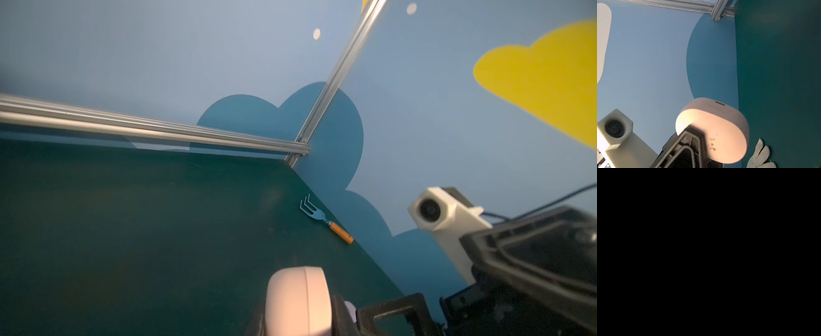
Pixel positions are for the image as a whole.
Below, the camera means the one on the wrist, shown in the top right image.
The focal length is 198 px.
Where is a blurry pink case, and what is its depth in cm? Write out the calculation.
Pixel: (718, 118)
Endpoints: (686, 106), (746, 150)
Size in pixels = sqrt((746 - 686)**2 + (150 - 106)**2) = 74 px
Physical size ~ 5.4 cm
Depth = focal length * physical size / size in pixels = 198 * 5.4 / 74 = 14.4 cm
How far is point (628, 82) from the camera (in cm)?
73.0
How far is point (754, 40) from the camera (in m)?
0.658
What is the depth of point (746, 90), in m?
0.690
